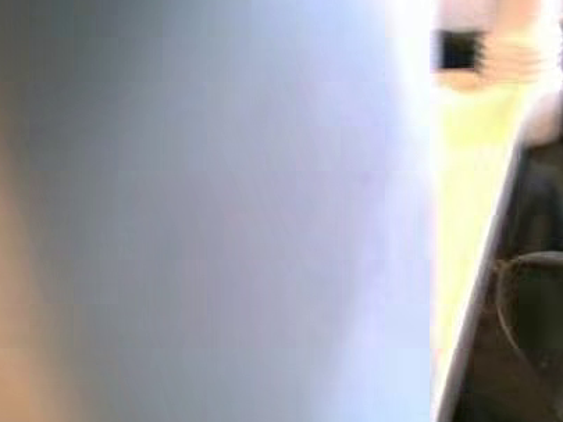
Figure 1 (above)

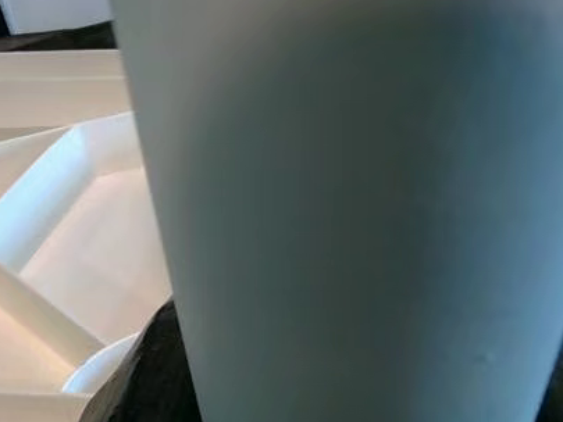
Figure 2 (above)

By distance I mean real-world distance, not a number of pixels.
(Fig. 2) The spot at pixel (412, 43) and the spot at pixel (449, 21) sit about 0.3 centimetres from each other.
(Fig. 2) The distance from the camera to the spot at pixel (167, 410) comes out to 6.0 centimetres.
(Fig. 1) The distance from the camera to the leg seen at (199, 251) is 4.7 centimetres.
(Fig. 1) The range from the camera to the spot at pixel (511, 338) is 8.6 centimetres.
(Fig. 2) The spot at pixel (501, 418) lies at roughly 5.3 centimetres from the camera.
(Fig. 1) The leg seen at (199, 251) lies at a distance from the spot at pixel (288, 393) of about 1.6 centimetres.
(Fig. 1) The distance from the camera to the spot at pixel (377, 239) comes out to 6.1 centimetres.
